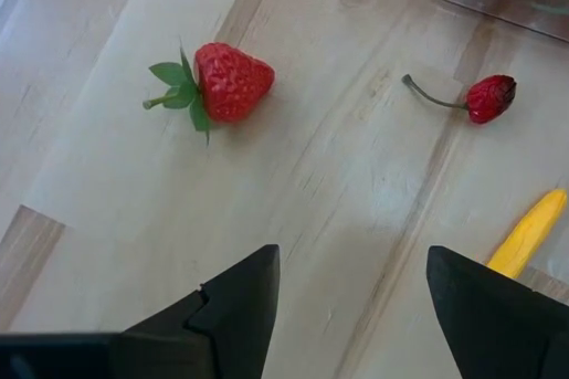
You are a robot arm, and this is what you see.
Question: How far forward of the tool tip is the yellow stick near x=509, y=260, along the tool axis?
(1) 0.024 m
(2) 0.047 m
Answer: (2) 0.047 m

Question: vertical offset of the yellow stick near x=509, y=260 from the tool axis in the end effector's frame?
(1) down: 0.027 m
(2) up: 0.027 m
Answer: (1) down: 0.027 m

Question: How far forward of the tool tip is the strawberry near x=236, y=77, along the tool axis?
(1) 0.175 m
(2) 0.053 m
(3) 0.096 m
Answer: (2) 0.053 m

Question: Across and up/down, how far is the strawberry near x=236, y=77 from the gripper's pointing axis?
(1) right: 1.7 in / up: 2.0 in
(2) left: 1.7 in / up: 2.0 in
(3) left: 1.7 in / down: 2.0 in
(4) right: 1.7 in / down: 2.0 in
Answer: (2) left: 1.7 in / up: 2.0 in

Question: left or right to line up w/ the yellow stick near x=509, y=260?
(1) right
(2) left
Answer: (1) right

